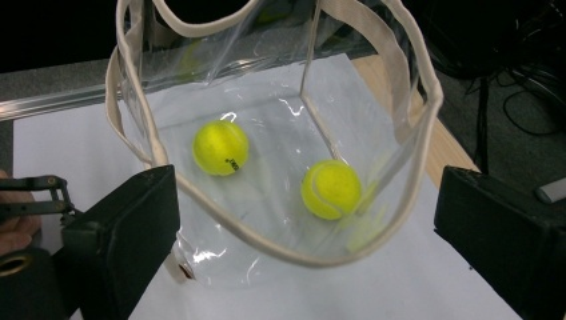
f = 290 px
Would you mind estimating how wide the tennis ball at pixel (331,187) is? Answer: ~59 mm
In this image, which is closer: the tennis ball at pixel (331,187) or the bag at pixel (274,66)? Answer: the tennis ball
